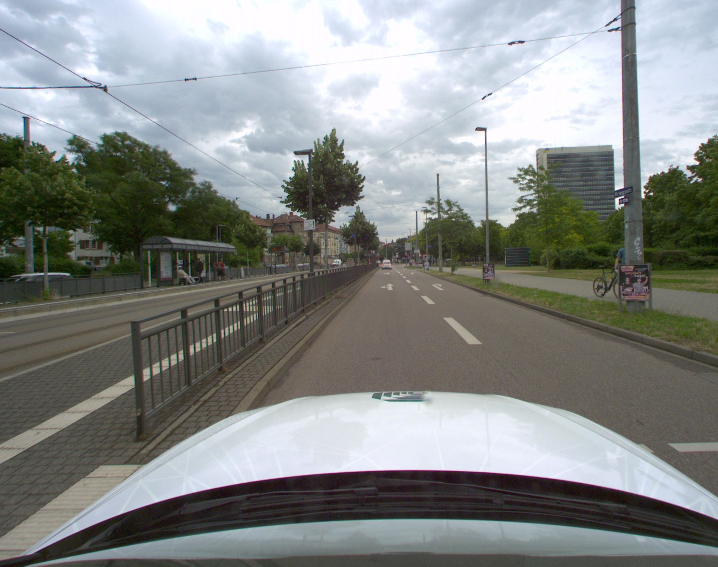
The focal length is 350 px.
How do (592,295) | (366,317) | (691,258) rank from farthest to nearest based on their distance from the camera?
(691,258), (592,295), (366,317)

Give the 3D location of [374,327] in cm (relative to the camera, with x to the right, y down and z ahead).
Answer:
(40, 95, 773)

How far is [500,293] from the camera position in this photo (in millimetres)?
14089

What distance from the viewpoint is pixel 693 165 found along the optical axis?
114ft

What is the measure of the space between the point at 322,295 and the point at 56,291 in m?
11.7

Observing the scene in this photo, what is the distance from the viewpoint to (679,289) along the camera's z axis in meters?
11.2

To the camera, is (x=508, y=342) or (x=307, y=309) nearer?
(x=508, y=342)

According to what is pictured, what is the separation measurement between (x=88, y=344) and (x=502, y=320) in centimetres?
881

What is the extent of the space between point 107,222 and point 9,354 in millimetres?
28882

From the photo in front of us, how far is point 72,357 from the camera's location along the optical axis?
5659 mm

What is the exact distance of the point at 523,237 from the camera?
6448 centimetres

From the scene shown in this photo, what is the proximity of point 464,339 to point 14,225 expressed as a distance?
50.4 meters

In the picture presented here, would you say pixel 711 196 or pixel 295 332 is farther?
pixel 711 196

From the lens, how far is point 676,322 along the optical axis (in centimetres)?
631

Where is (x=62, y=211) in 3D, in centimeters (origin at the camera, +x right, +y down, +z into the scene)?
(-1107, -272, 1425)

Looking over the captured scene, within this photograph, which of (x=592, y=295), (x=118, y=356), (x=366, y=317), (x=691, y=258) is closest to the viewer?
(x=118, y=356)

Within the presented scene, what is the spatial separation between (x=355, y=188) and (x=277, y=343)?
928cm

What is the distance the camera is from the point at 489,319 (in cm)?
845

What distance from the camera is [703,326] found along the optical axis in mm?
5757

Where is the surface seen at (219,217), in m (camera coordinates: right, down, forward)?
(-15.48, -7.45, 40.66)

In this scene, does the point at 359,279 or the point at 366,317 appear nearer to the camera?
the point at 366,317

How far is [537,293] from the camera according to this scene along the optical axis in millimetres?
12795

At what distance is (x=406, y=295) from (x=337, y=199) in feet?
16.3
